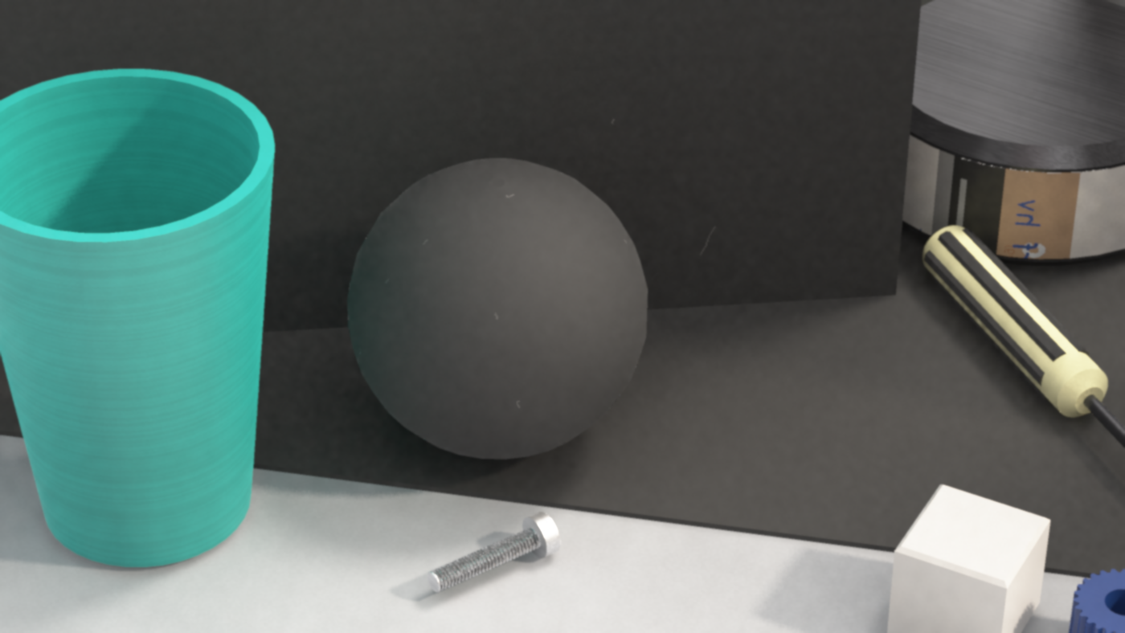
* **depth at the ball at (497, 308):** 63.7 cm
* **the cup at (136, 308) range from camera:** 60.0 cm
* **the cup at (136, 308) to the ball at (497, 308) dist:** 8.0 cm
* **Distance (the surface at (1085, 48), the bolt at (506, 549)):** 21.7 cm
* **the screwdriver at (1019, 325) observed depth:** 70.2 cm
